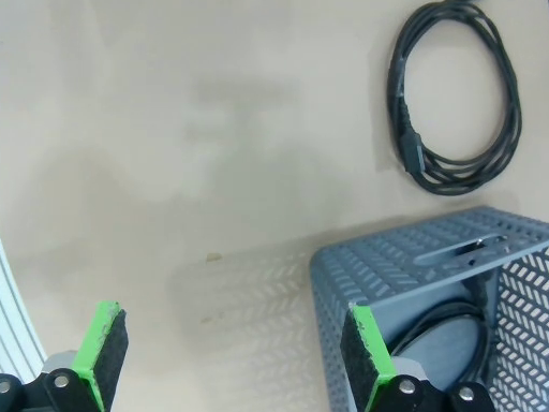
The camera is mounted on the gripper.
Which lies at the greater depth: point (501, 349) or point (92, 240)?
Answer: Point (501, 349).
Given 0.2 m, is point (147, 180) nearer the camera than that?
Answer: No.
Tell me how far into the scene point (284, 142) sits, measured from the camera. Roughly is fine.
Answer: 0.31 m.
Please determine how far apart point (147, 180) and point (501, 349) are. Roughly is fine.
Answer: 0.37 m.
I want to know how far point (57, 189) is from the camera. Roughly is fine.
Answer: 0.27 m.
Report the point-to-point distance between point (92, 240) and point (284, 142). Roughly is fine.
Answer: 0.17 m.
Let me check the distance from point (165, 284) to point (362, 44). Roughly is fine.
Answer: 0.25 m.
